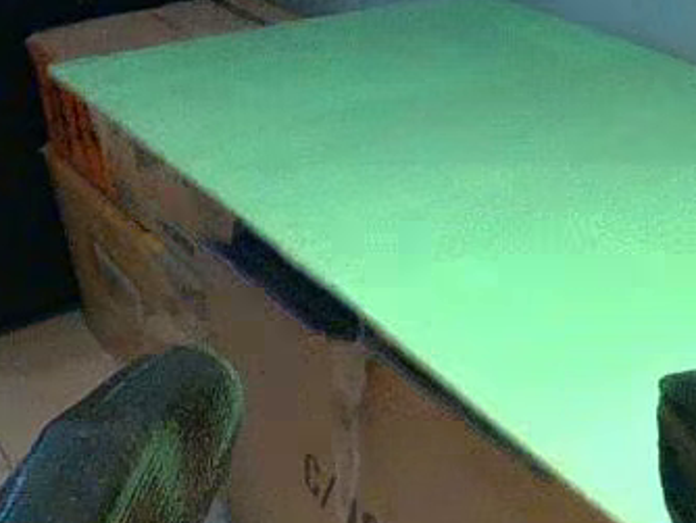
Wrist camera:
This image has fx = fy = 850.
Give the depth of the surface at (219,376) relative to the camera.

10.0 centimeters

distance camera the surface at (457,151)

55.3 centimeters

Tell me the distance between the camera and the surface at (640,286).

42.9 centimeters

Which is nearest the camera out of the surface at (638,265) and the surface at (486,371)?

the surface at (486,371)

